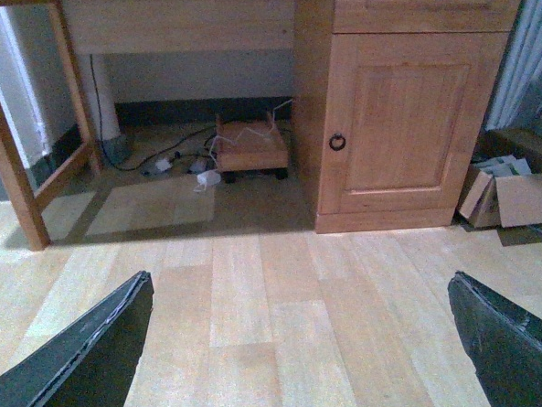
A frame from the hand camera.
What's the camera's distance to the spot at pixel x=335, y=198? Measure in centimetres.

100.5 centimetres

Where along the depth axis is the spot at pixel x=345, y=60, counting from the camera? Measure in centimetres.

82.5 centimetres

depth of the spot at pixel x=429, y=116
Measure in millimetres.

917 millimetres

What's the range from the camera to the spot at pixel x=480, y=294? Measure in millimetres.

89 millimetres

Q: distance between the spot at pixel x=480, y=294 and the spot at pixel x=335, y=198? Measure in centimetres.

92.6 centimetres

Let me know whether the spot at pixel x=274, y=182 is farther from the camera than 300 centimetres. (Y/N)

N

